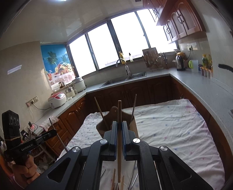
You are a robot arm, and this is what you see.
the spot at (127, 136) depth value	8.6 centimeters
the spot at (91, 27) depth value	159.5 centimeters
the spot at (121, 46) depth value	172.2 centimeters
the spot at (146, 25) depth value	136.1 centimeters
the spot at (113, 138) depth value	8.4 centimeters
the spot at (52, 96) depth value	118.9 centimeters
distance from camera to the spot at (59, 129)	93.7 centimeters
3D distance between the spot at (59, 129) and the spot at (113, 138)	119.5 centimeters
